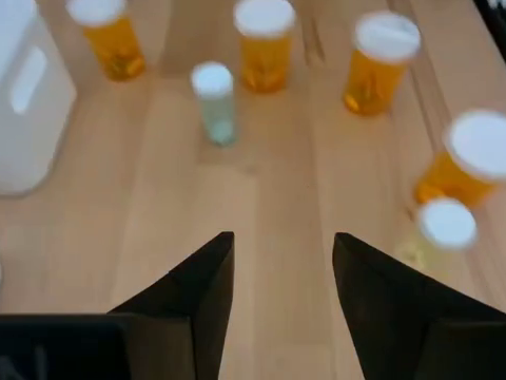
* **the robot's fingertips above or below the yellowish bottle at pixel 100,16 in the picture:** below
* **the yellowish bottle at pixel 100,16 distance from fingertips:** 257 mm
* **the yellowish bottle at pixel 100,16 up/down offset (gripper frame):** 95 mm up
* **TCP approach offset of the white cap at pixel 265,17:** 186 mm
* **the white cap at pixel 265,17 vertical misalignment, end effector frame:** 92 mm up
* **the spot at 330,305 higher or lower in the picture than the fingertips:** lower
